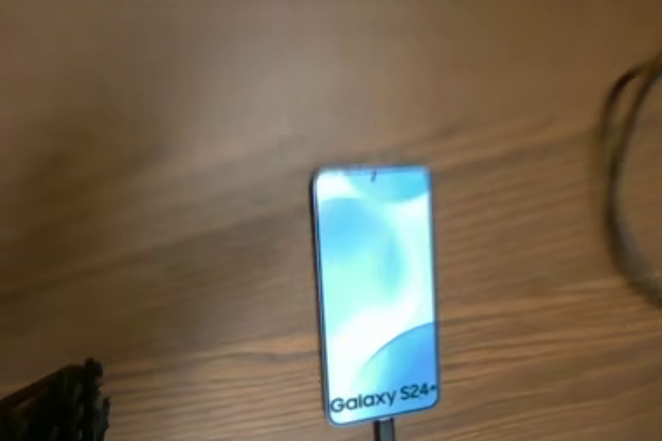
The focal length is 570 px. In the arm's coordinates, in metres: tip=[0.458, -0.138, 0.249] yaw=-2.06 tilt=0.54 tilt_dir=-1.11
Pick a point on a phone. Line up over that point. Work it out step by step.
Phone: pixel (373, 225)
Spot straight below the gripper: (235, 244)
Offset right in the picture ≈ 0.081 m
Offset up in the picture ≈ 0.011 m
Picture right, in the arm's axes = (cos(yaw), sin(yaw)) = (cos(-2.06), sin(-2.06)) = (-0.470, -0.883)
Picture up, in the arm's axes = (-sin(yaw), cos(yaw)) = (0.883, -0.470)
Move = offset right × picture right + offset up × picture up = 0.081 × (-0.470, -0.883) + 0.011 × (0.883, -0.470) = (-0.028, -0.077) m
Target = tip + move = (0.458, -0.138) + (-0.028, -0.077) = (0.430, -0.215) m
Distance to move = √((-0.028)² + (-0.077)²) = 0.082 m
Lined up before the move (within 0.02 m)? 0.082 ≥ 0.02, so no
